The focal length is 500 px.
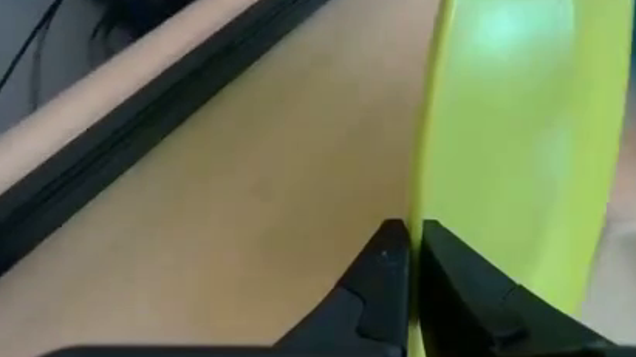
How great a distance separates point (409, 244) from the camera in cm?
9.2

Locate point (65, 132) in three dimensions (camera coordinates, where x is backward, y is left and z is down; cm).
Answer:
(-17.6, 8.4, -1.6)

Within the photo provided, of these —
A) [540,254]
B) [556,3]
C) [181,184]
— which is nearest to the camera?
[556,3]

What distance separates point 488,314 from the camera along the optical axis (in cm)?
6.4

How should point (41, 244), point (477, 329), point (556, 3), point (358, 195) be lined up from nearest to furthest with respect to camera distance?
point (477, 329) → point (556, 3) → point (41, 244) → point (358, 195)

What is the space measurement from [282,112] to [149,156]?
64mm

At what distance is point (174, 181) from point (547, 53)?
0.479 ft

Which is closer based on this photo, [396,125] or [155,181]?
[155,181]

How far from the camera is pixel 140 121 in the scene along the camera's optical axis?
190mm

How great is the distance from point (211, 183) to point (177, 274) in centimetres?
3.9

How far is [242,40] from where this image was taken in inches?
8.48

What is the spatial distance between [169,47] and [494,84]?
12.8 cm

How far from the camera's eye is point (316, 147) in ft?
0.804

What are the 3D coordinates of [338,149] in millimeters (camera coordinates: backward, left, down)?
(-252, -11, -15)

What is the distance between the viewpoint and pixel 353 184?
0.253 m

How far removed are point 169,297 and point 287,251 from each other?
0.054 meters

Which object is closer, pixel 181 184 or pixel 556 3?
pixel 556 3

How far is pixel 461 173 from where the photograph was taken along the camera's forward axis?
12.3 centimetres

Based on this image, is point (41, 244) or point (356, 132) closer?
point (41, 244)

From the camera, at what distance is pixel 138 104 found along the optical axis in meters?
0.188

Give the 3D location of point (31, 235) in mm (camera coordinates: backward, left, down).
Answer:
(-175, 95, 19)

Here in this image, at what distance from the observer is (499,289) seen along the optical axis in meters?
0.072

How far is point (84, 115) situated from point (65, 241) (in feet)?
0.148
